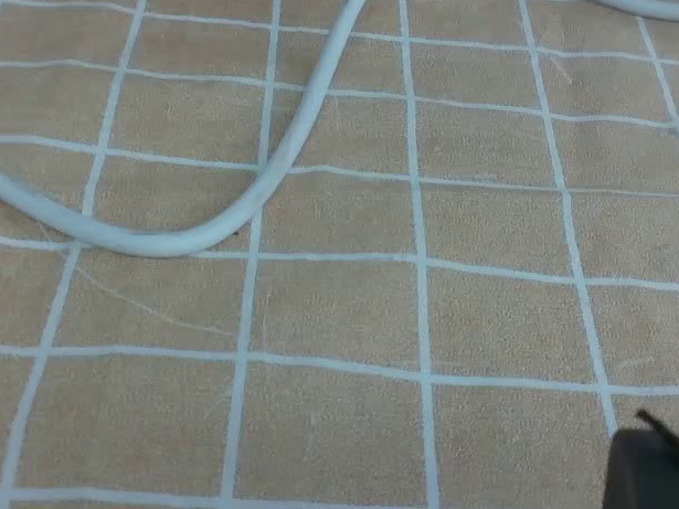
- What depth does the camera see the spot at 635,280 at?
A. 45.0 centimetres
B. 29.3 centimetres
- B
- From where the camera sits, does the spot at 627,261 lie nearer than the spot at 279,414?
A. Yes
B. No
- B
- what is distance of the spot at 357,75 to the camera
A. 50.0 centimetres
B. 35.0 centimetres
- B
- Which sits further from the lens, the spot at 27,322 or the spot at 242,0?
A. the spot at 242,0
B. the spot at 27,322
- A
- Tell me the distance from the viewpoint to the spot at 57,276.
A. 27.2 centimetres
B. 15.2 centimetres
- A
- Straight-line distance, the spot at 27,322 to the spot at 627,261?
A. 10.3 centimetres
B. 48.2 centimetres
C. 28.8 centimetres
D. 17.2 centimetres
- D
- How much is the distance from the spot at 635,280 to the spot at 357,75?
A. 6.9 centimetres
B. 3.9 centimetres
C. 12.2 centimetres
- C
